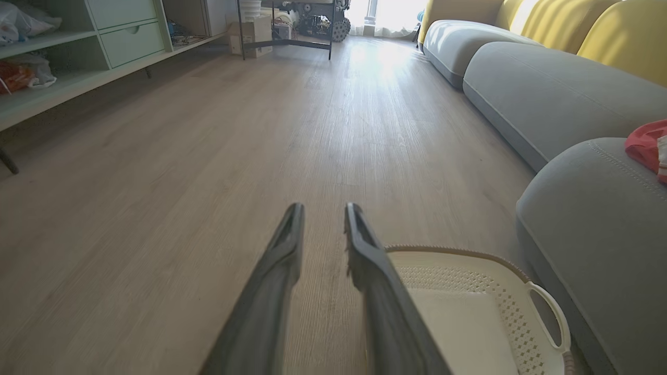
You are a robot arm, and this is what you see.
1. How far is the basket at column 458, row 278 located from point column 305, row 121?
952 millimeters
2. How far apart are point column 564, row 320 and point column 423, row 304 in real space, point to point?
217 millimeters
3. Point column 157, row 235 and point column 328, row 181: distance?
512 millimeters
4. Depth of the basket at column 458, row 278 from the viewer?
500 millimeters
